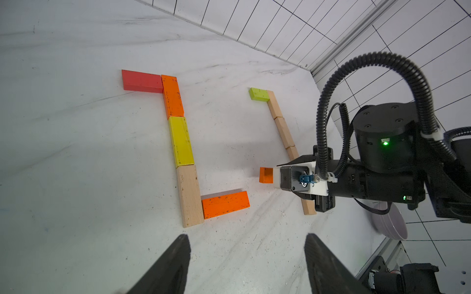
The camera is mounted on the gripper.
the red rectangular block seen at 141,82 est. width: 3 cm
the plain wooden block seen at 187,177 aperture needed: 3 cm
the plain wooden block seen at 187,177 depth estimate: 27 cm
